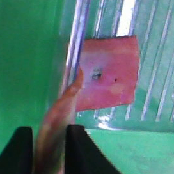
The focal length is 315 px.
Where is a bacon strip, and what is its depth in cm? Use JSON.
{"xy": [108, 73], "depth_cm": 19.0}
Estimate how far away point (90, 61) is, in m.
0.185
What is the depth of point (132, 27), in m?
0.188
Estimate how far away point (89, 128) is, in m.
0.201
